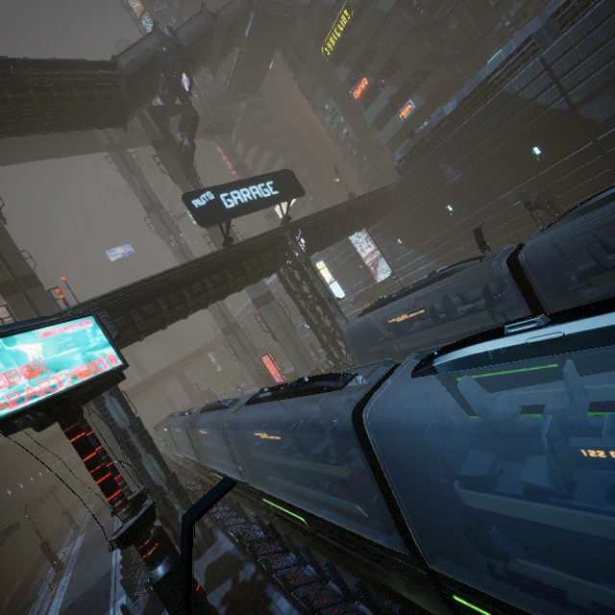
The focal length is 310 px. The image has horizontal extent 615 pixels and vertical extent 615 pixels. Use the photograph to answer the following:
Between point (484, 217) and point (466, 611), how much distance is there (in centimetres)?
2526

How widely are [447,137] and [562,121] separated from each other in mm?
6964

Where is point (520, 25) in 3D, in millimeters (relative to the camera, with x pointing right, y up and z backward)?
(19132, 25352, -27641)

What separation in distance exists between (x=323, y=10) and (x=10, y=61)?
31419 millimetres

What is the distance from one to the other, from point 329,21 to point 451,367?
45.7 meters

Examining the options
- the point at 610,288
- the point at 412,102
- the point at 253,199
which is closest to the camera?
the point at 610,288

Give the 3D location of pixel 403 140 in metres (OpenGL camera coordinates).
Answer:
(11.03, 19.23, -35.47)

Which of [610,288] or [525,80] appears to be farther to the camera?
[525,80]

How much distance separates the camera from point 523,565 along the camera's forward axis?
3.92 metres

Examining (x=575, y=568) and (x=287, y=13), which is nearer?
(x=575, y=568)

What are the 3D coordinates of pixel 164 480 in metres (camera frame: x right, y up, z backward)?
(-6.37, -7.74, -13.73)

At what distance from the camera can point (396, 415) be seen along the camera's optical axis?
18.4 feet

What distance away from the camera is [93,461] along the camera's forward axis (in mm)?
6121

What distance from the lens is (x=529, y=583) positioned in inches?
174

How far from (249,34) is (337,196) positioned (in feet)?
84.5

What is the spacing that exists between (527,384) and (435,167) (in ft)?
68.7

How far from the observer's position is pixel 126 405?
549 inches

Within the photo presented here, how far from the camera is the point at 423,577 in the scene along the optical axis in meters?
5.45

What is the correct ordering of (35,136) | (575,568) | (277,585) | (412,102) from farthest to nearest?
(35,136)
(412,102)
(277,585)
(575,568)

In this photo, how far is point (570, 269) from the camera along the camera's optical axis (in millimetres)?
17922

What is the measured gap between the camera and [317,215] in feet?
75.5

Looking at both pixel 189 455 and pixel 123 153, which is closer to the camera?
pixel 189 455

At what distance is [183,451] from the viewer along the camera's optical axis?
2530cm
